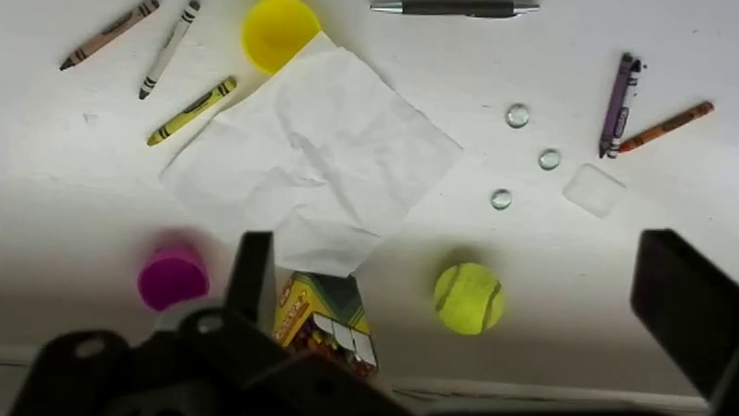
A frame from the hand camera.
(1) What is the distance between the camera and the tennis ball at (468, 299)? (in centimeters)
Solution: Close to 63.1 cm.
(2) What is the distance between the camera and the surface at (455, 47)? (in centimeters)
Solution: Close to 54.9 cm.
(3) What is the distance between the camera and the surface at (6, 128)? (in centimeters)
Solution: Close to 52.0 cm.
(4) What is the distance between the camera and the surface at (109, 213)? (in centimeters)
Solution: Close to 56.7 cm.
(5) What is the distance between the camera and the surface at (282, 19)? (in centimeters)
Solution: Close to 50.0 cm.
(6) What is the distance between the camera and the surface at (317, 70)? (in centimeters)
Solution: Close to 51.2 cm.
